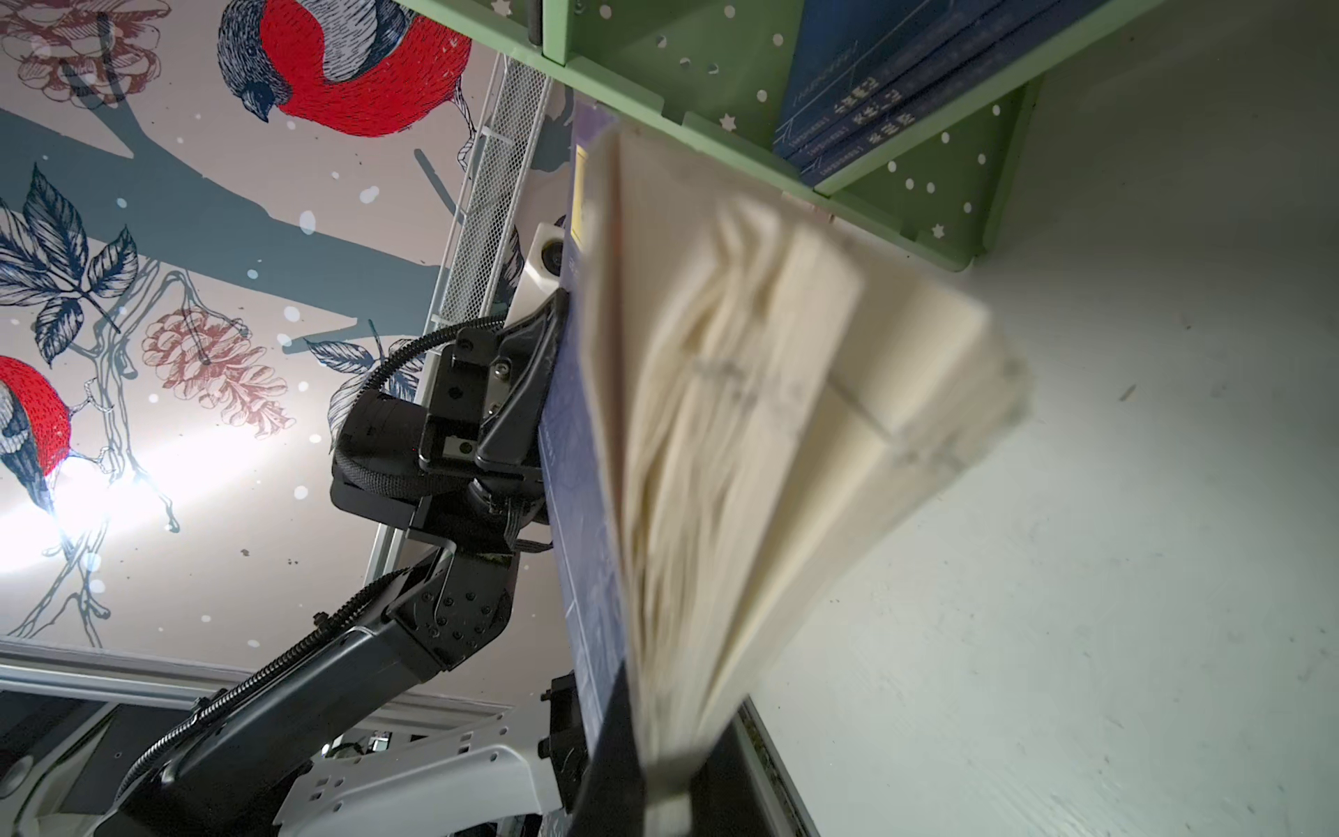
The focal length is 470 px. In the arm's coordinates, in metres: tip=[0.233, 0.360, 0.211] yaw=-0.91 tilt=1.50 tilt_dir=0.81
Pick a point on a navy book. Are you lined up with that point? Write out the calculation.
Navy book: at (839, 161)
Where the gripper would land if lowered vertically: (1254, 812)
Offset right in the image ≈ 0.084 m (measured parallel to the ground, though from here the point appears left of the landing spot)
Offset up in the image ≈ 0.204 m
Image right, in the arm's axes = (cos(yaw), sin(yaw)) = (cos(-0.91), sin(-0.91)) = (0.614, -0.790)
Image up, in the arm's axes = (-sin(yaw), cos(yaw)) = (0.790, 0.614)
Move = offset right × image right + offset up × image up = 0.084 × (0.614, -0.790) + 0.204 × (0.790, 0.614) = (0.213, 0.059) m
Target = tip + move = (0.233, 0.360) + (0.213, 0.059) = (0.446, 0.419) m
Length of the move = √(0.213² + 0.059²) = 0.221 m
Lined up (within 0.02 m)? 0.221 ≥ 0.02, so no
